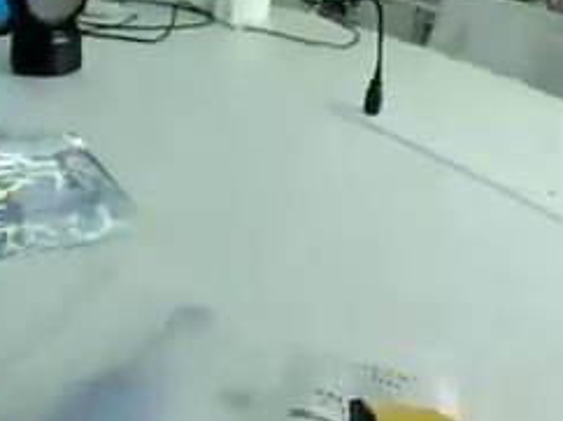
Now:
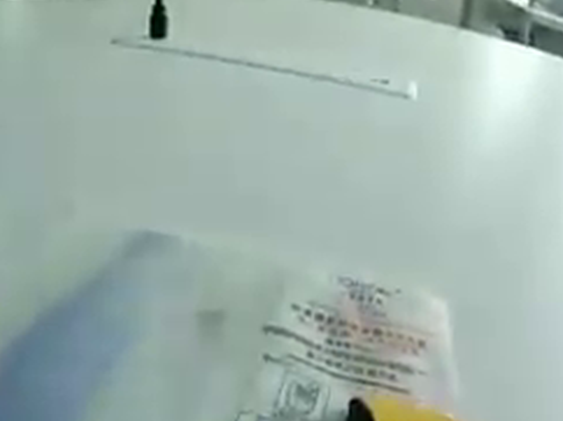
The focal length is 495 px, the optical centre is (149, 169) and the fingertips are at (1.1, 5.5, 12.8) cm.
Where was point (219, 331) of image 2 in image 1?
[244, 412]
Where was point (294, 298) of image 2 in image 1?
[320, 384]
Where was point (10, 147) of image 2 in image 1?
[178, 196]
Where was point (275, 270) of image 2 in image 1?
[310, 360]
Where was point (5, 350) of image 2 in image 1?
[83, 385]
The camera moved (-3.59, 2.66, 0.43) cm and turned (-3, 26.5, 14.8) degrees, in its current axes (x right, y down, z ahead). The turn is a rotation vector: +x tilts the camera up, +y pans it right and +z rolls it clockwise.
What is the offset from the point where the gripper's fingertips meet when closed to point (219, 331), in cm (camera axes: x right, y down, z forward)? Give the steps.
Match in image 1: (244, 412)
Lens distortion: too large to triangulate
Estimated depth ≈ 14.8 cm
Right of the camera ≈ 2.2 cm
Down from the camera ≈ 5.1 cm
From the fingertips = (right, down, depth) - fingertips = (2.2, 5.1, 14.8) - (1.1, 5.5, 12.8) = (1.1, -0.4, 2.0) cm
Would the fingertips close on that exact spot? no
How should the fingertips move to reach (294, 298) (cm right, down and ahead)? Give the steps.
Match in image 1: (320, 384)
Lens distortion: too large to triangulate
Estimated depth ≈ 16.0 cm
Right of the camera ≈ 5.0 cm
Down from the camera ≈ 4.4 cm
From the fingertips = (right, down, depth) - fingertips = (5.0, 4.4, 16.0) - (1.1, 5.5, 12.8) = (3.9, -1.1, 3.2) cm
Would the fingertips close on that exact spot? no
